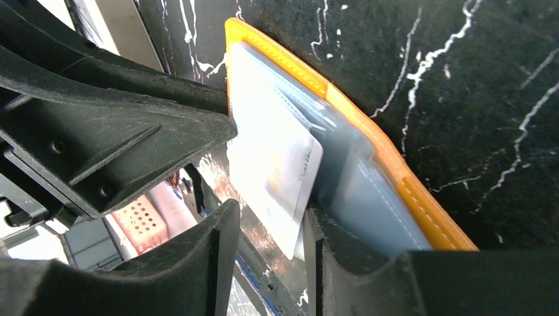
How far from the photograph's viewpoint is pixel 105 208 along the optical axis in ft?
0.544

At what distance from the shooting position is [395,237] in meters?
0.101

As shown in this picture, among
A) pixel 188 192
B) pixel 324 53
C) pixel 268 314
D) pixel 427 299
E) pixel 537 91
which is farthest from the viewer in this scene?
pixel 188 192

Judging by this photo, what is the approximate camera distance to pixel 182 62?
224 millimetres

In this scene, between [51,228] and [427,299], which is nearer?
[427,299]

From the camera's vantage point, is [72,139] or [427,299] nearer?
[427,299]

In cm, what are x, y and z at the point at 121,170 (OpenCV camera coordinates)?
(-8.0, 0.7, 16.6)

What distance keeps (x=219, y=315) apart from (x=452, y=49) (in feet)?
0.340

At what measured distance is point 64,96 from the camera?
0.135 metres

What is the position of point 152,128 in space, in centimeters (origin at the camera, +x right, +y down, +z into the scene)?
(-5.9, -1.4, 15.5)

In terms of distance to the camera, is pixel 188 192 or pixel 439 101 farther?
pixel 188 192

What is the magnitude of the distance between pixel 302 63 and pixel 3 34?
5.62 inches

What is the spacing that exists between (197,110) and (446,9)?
11.2 cm

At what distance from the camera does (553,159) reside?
0.223 ft

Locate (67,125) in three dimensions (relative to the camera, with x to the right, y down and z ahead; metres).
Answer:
(-0.096, -0.015, 0.149)

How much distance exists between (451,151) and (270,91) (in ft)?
0.224

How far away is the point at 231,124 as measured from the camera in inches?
6.33

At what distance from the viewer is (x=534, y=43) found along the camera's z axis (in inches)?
2.48

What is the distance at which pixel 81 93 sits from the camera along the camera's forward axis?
5.51 inches

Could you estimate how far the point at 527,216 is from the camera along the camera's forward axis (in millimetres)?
77

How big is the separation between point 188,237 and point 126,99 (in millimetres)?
81

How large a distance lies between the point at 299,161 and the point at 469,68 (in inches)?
2.70

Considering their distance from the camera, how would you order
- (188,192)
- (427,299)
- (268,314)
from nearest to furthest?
(427,299) → (268,314) → (188,192)
